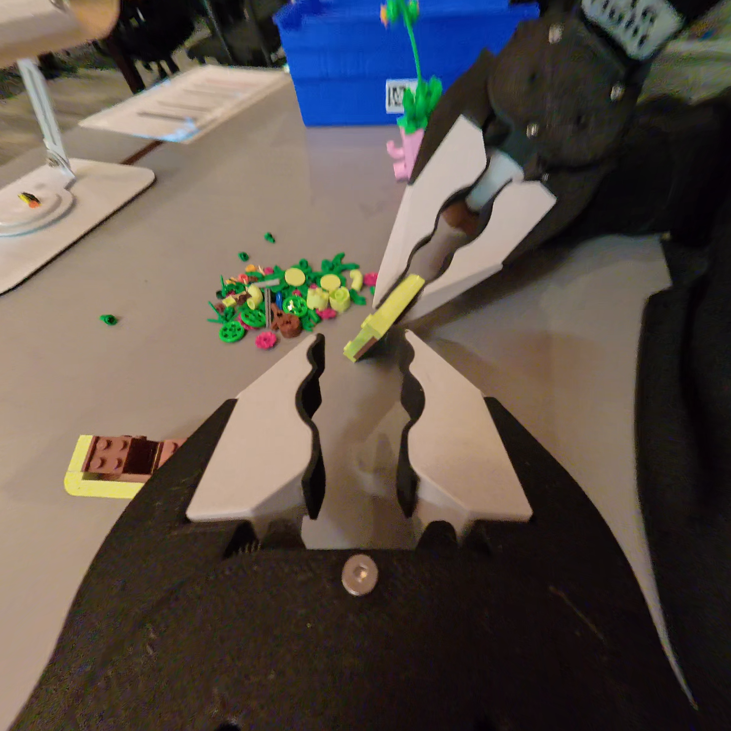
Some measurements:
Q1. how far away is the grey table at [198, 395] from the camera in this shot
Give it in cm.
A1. From where the picture was taken, the grey table at [198, 395] is about 20.1 centimeters away.

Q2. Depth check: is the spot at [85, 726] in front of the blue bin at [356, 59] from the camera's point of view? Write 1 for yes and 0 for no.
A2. 1

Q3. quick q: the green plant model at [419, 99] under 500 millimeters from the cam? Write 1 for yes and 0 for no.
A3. 1

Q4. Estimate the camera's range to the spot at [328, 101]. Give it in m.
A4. The spot at [328, 101] has a depth from the camera of 0.396 meters.

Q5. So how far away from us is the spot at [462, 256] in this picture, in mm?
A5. In camera coordinates, the spot at [462, 256] has a depth of 161 millimeters.

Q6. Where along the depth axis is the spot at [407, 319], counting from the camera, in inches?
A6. The distance from the camera to the spot at [407, 319] is 6.8 inches.

